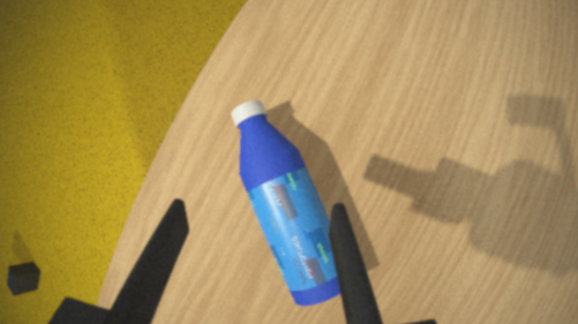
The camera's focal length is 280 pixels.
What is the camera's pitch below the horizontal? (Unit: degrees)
82
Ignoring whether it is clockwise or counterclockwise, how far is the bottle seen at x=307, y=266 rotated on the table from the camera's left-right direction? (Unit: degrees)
67
